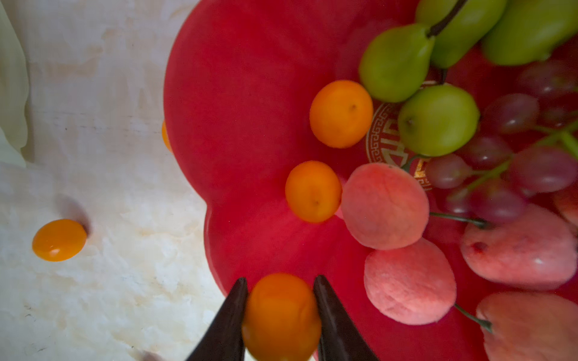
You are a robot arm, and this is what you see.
Operator: Would the gripper still be short of the orange ball at (342, 106) after advancing 0.05 meters in the direction it points? Answer in JSON.
Robot: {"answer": false}
Operator: How far left/right must the TCP travel to sit in line with the orange ball at (342, 106) (metres)? Answer in JSON. Count right as positive.
Robot: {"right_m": 0.03}
Operator: Which side of the fingers is the red scalloped fruit bowl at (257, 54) on, and how far over (metres)? Answer in JSON. Count right as positive.
Robot: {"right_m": -0.01}
